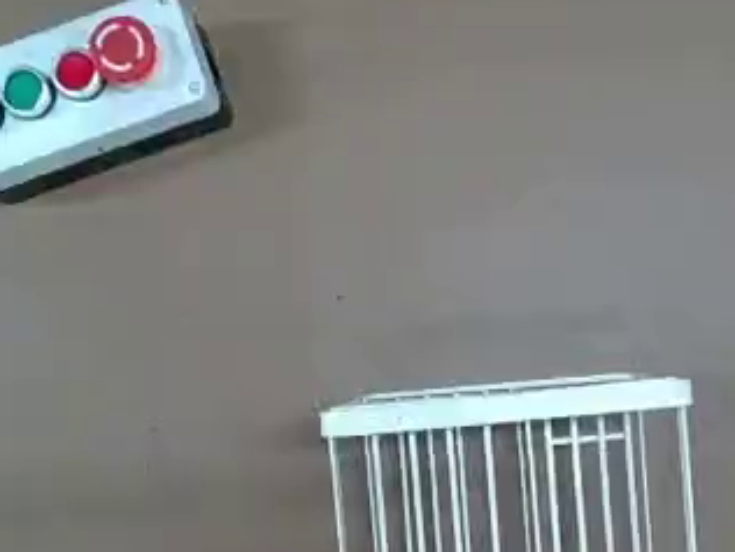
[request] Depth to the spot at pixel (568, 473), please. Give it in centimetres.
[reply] 57.6 centimetres, roughly.
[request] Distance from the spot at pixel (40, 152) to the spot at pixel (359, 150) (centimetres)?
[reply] Just about 19.6 centimetres.
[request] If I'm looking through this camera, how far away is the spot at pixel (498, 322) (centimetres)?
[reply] Estimated at 59.4 centimetres.
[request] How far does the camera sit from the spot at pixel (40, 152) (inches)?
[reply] 22.9 inches.
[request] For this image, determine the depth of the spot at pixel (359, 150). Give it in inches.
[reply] It's roughly 24.3 inches from the lens.
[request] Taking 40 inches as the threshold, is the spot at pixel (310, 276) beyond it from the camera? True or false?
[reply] false
